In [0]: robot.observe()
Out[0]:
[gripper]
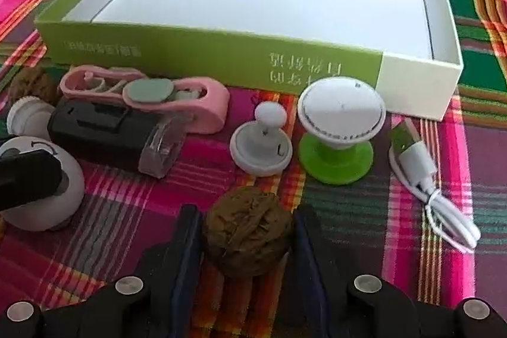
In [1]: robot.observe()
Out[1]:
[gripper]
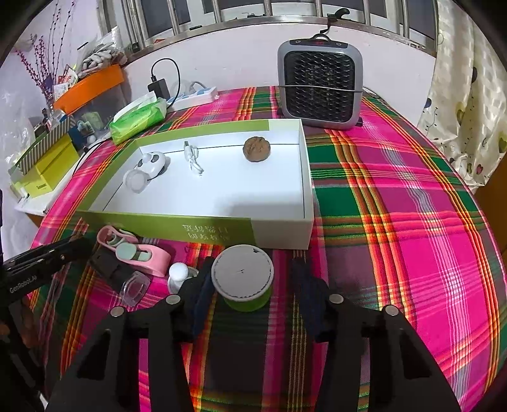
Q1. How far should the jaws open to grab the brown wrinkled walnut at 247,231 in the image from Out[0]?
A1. Maybe 2.9 centimeters.

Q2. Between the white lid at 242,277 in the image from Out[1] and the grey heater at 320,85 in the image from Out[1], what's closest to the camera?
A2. That's the white lid.

